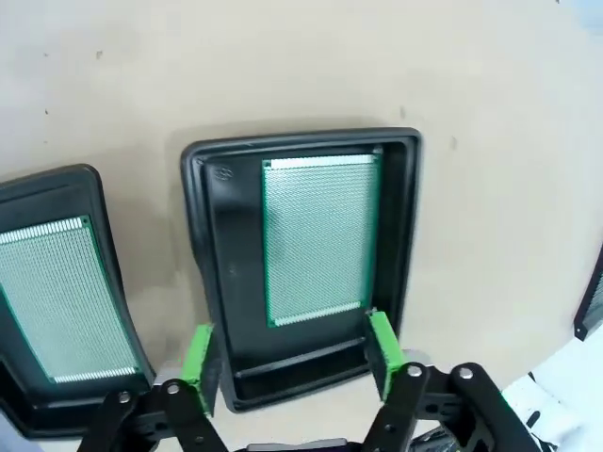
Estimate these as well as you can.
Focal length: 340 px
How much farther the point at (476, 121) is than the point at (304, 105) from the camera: 52 millimeters.
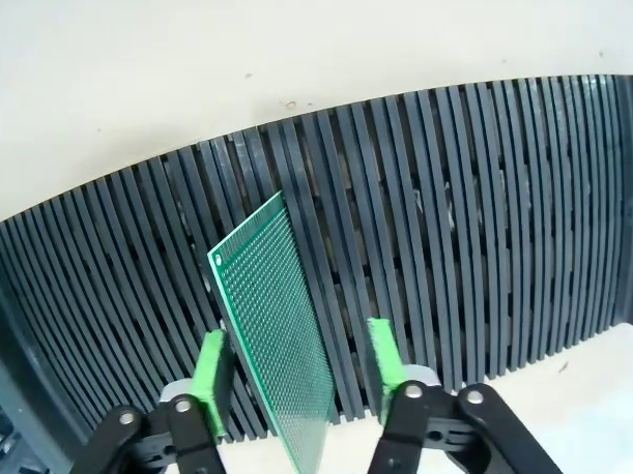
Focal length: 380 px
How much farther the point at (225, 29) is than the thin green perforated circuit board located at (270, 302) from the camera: 27 millimeters.
